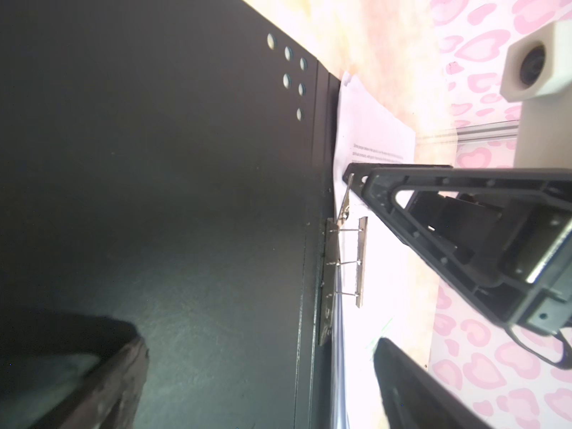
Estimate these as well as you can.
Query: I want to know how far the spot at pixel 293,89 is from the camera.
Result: 15.3 cm.
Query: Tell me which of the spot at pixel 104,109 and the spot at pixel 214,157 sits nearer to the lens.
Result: The spot at pixel 104,109.
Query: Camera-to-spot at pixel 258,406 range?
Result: 14.8 cm.
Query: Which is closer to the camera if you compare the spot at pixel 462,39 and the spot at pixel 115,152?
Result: The spot at pixel 115,152.
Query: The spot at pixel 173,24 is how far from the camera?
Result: 9.1 cm.
